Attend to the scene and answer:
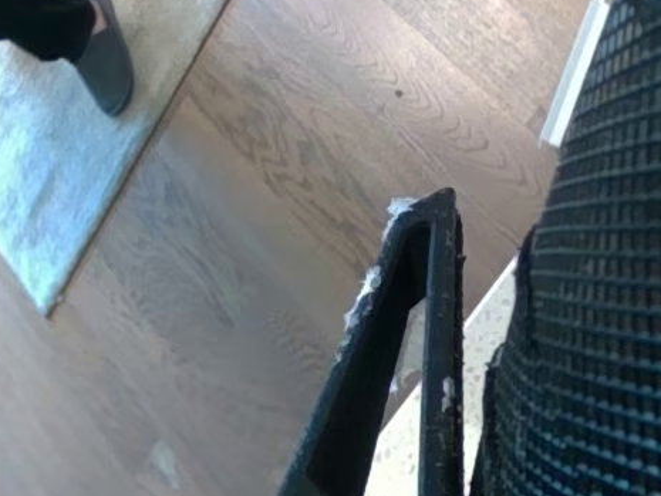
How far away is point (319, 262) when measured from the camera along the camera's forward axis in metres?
1.62

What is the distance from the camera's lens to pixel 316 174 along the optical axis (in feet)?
5.37

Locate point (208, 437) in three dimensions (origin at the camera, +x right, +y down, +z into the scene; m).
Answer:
(-0.219, 0.354, 1.762)

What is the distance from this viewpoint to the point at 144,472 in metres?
1.87

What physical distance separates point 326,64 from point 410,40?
180mm

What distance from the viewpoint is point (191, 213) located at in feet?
6.01

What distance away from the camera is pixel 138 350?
6.242 feet

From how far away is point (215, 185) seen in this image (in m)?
1.79

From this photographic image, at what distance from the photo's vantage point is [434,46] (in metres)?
1.49

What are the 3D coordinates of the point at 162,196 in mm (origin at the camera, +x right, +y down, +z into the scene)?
(-320, -100, 1887)

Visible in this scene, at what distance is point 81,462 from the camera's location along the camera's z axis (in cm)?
199.3

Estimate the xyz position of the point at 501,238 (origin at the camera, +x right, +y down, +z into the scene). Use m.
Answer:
(0.264, -0.015, 1.381)

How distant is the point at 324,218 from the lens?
1.62m
